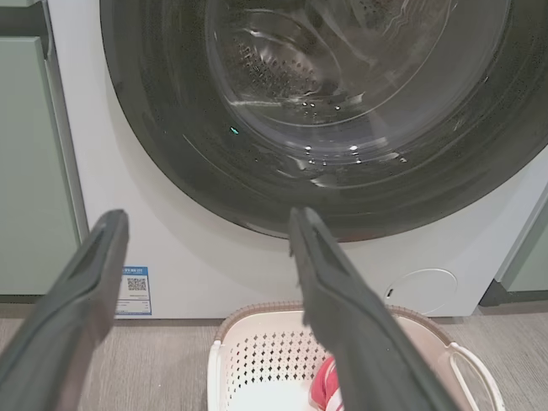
(1) Distance from the surface at (x=253, y=341) to the surface at (x=254, y=383)? Reply in plain English.
Solution: Somewhere around 0.077 metres.
(2) What's the straight distance from the surface at (x=47, y=248) over to the surface at (x=392, y=243)? Reply in plain English.
Solution: They're about 0.486 metres apart.
(3) Next: depth of the surface at (x=169, y=147) minus depth of the surface at (x=136, y=49). Reply in plain English.
Solution: Close to 0.067 metres.
(4) What distance separates the surface at (x=392, y=243) from the camera? Reply in plain English.
Solution: The camera is 0.619 metres from the surface at (x=392, y=243).
(5) What's farther from the viewpoint: the surface at (x=332, y=169) or the surface at (x=253, y=341)? Reply in plain English.
Solution: The surface at (x=253, y=341) is deeper.
